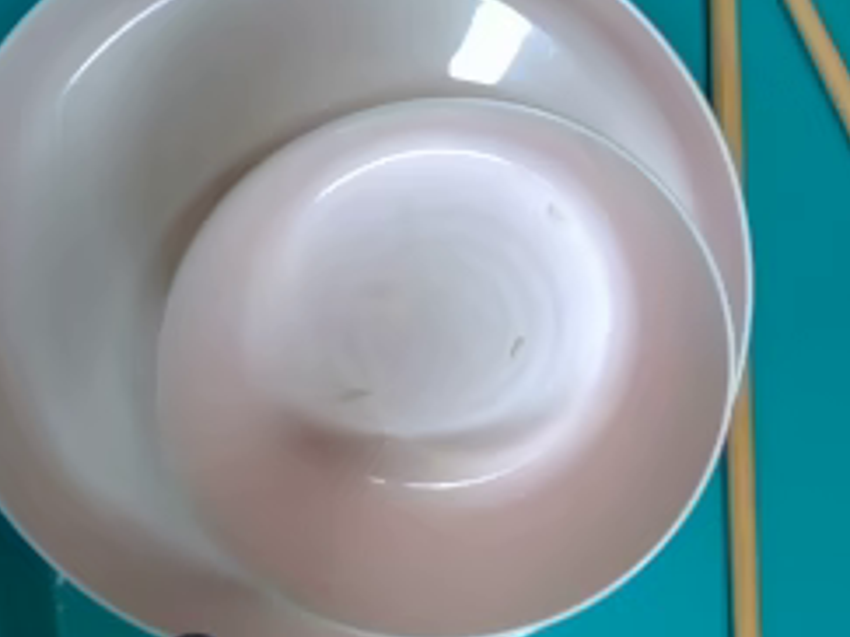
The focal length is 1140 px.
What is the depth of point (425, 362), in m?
0.281
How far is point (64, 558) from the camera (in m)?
0.264
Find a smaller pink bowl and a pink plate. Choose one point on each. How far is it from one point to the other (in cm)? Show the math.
Smaller pink bowl: pixel (431, 365), depth ≈ 28.1 cm
Pink plate: pixel (47, 292), depth ≈ 25.6 cm
Difference across the image ≈ 8.6 cm
Depth difference = 28.1 − 25.6 = 2.5 cm
Straight-line distance = √(difference across the image² + depth difference²) = √(8.6² + 2.5²) = 9.0 cm
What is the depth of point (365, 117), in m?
0.259
